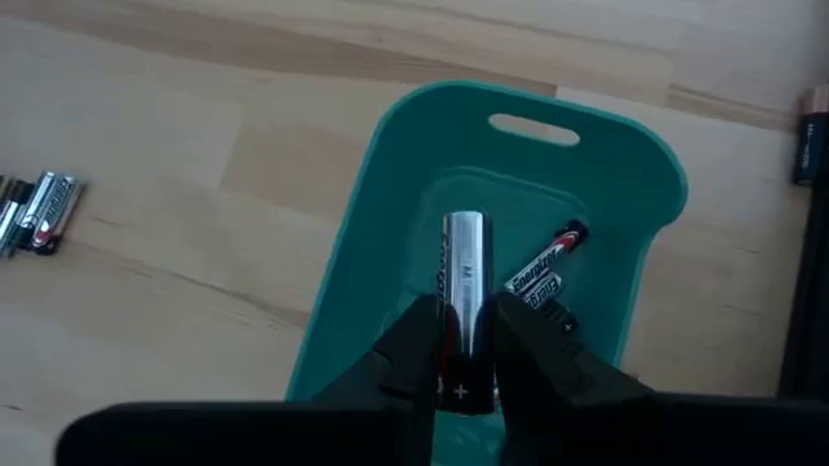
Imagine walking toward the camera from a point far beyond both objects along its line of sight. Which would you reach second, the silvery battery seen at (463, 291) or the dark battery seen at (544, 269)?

The silvery battery.

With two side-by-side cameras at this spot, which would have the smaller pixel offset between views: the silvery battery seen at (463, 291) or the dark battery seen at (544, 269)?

The dark battery.

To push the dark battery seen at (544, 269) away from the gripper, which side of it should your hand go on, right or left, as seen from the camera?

Left.

